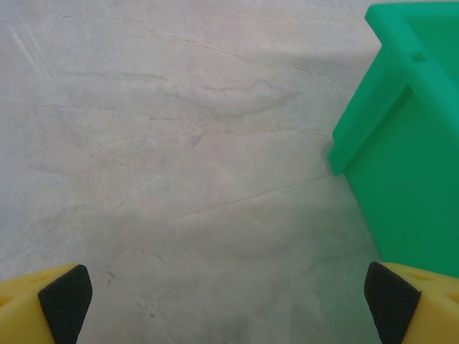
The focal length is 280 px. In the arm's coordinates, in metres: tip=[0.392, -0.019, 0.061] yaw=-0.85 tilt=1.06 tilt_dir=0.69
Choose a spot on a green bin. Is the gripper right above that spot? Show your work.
Green bin: at (396, 148)
Going straight down, the gripper lands at: (222, 303)
Gap right in the image ≈ 0.072 m
Gap up in the image ≈ 0.053 m
Image right, in the arm's axes = (cos(yaw), sin(yaw)) = (cos(-0.85), sin(-0.85)) = (0.660, -0.751)
Image up, in the arm's axes = (-sin(yaw), cos(yaw)) = (0.751, 0.660)
Move = gap right × image right + gap up × image up = 0.072 × (0.660, -0.751) + 0.053 × (0.751, 0.660) = (0.087, -0.019) m
Target = tip + move = (0.392, -0.019) + (0.087, -0.019) = (0.479, -0.038) m
Distance to move = √(0.087² + (-0.019)²) = 0.089 m
Lined up (within 0.02 m)? 0.089 ≥ 0.02, so no
